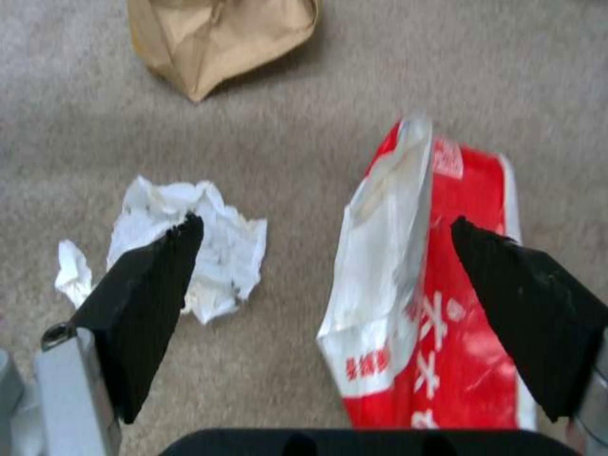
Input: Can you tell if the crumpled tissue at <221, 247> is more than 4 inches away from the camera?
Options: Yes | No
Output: Yes
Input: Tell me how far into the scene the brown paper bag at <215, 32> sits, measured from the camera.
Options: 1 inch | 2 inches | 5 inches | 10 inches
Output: 10 inches
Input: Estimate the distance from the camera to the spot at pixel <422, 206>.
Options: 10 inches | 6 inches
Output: 6 inches
